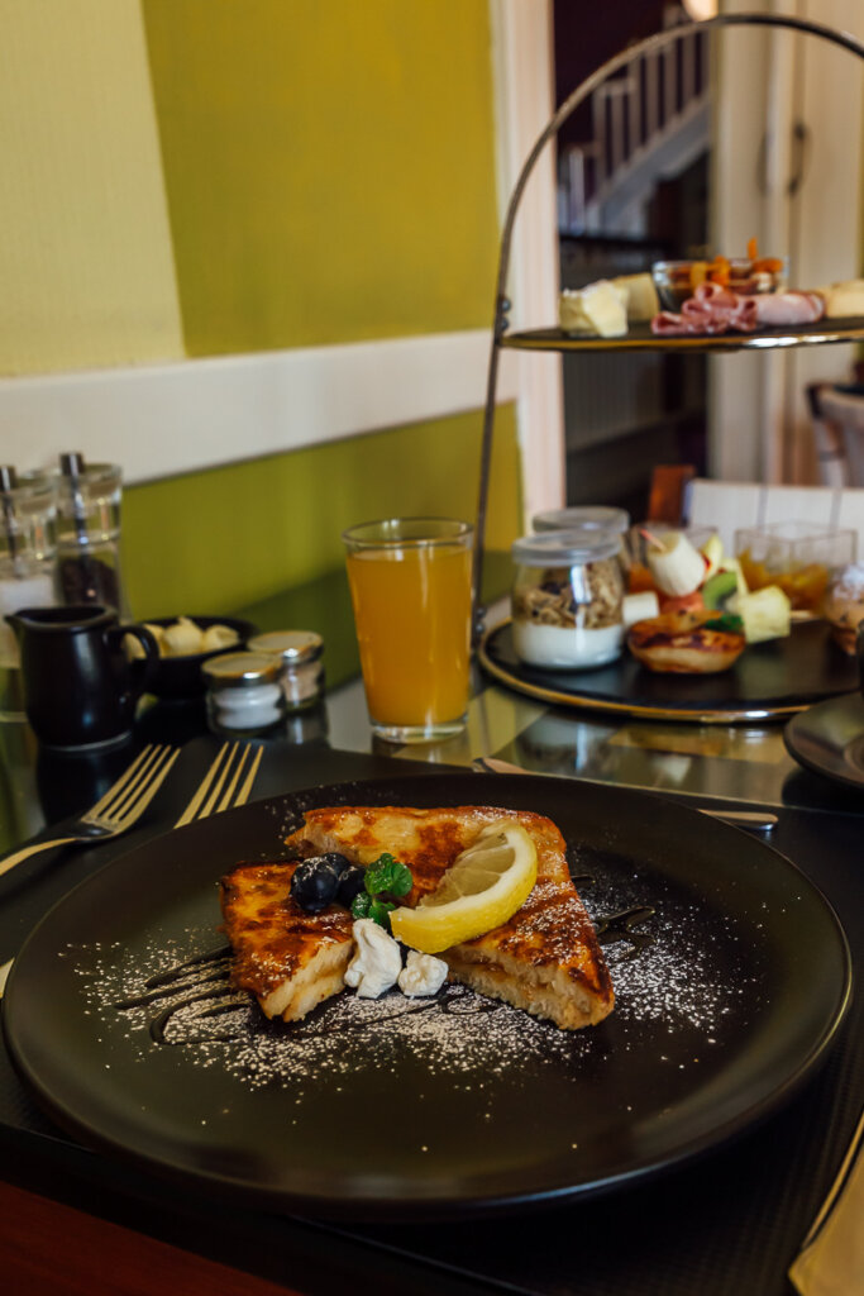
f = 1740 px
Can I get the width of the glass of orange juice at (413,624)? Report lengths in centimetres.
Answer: ~5.6 cm.
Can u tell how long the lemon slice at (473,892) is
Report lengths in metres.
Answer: ~0.058 m.
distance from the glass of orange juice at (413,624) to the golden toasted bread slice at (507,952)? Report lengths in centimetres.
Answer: ~28.8 cm.
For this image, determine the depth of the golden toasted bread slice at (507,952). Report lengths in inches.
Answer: ~24.1 in.
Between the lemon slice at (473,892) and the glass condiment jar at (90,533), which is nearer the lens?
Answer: The lemon slice.
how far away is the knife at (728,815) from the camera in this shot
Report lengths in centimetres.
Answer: ~73.9 cm.
